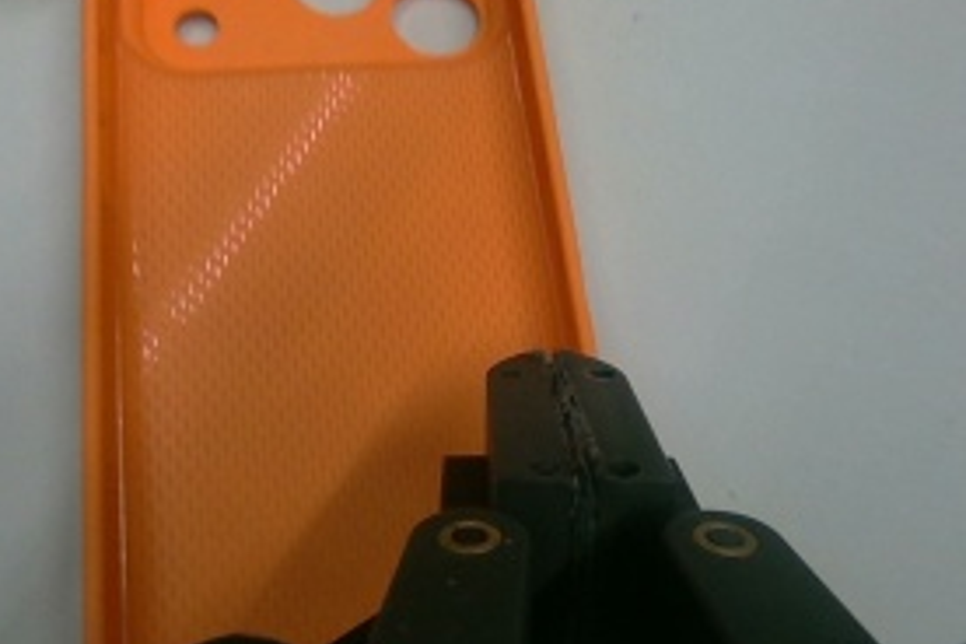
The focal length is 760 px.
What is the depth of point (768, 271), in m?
0.139
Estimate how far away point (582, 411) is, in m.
0.088
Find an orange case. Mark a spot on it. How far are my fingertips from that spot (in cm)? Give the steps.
Where the fingertips would meet: pixel (547, 418), depth: about 11.4 cm
Orange case: pixel (330, 236), depth: about 12.8 cm
Forward = object depth - fingertip depth = 12.8 - 11.4 = 1.4 cm
Right of the fingertips: about -3.5 cm
Down from the fingertips: about -3.0 cm
Straight-line distance = sqrt(forward^2 + right^2 + down^2) = sqrt(1.4^2 + (-3.5)^2 + (-3.0)^2) = 4.8 cm
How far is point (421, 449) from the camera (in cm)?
12.0
